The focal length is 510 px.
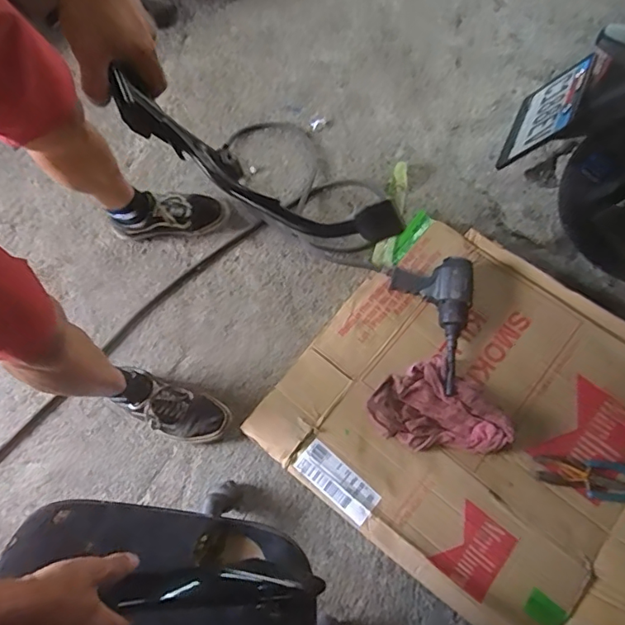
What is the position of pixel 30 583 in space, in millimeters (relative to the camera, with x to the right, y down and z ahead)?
(-261, 251, 469)

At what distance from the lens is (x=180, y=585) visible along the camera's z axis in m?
0.567

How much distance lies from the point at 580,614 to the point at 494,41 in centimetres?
152.0

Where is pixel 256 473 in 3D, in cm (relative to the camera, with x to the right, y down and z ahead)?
(-11.9, 34.1, 107.9)

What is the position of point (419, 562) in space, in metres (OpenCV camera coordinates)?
(0.204, 0.476, 0.969)

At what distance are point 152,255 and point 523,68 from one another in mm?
1226

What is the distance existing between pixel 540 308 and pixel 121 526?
991mm

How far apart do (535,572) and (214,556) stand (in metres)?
0.650

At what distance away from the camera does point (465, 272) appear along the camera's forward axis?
1184 millimetres

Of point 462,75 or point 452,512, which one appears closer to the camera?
point 452,512

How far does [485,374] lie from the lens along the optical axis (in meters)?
1.164

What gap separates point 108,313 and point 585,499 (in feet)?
3.725

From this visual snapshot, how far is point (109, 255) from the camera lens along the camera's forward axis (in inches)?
50.25

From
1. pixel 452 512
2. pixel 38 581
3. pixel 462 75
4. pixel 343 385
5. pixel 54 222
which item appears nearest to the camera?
pixel 38 581

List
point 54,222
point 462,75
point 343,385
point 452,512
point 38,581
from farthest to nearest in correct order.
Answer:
point 462,75 > point 54,222 > point 343,385 > point 452,512 > point 38,581

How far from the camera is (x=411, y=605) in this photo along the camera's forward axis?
3.247 feet

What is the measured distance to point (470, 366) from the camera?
45.83 inches

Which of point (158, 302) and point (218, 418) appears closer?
point (218, 418)

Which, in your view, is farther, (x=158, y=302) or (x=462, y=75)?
(x=462, y=75)

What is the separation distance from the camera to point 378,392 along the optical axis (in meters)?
1.110

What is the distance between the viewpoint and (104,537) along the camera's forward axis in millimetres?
686

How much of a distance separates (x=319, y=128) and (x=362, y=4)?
0.574m

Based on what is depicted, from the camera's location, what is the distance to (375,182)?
1.354 m
